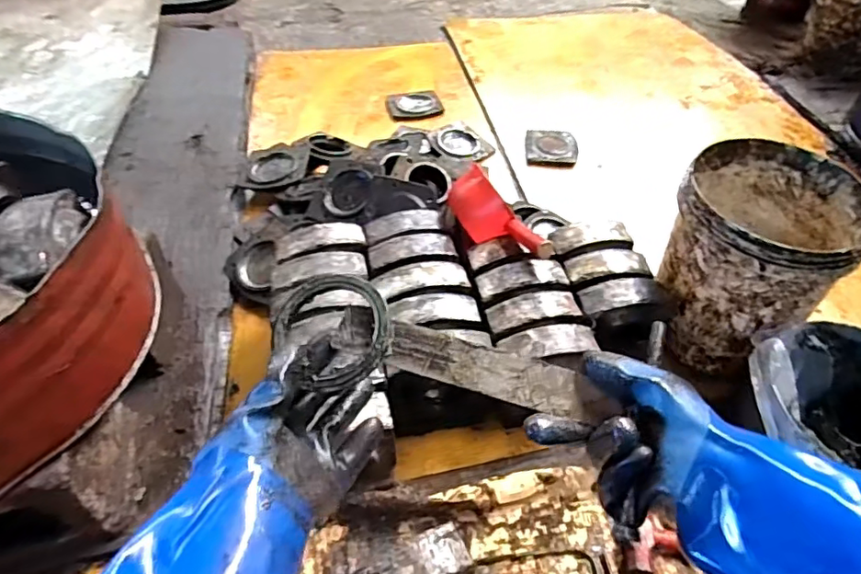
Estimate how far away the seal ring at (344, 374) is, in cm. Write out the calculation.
Edges: (272, 333), (392, 333)
Real size ≈ 8.8 cm
Apparent size = 392 − 272 = 120 px
Focal length ≈ 560 px
Depth = focal length × real size ÷ apparent size = 560 × 8.8 ÷ 120 = 41.1 cm
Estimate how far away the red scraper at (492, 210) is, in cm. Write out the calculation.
Edges: (466, 170), (547, 258)
Real size ≈ 21.2 cm
Apparent size = √((547 − 466)² + (258 − 170)²) = 120 px
Depth = focal length × real size ÷ apparent size = 560 × 21.2 ÷ 120 = 98.9 cm
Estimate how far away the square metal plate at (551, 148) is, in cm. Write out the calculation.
Edges: (524, 147), (578, 150)
Real size ≈ 14.6 cm
Apparent size = √((578 − 524)² + (150 − 147)²) = 54 px
Depth = focal length × real size ÷ apparent size = 560 × 14.6 ÷ 54 = 151.4 cm
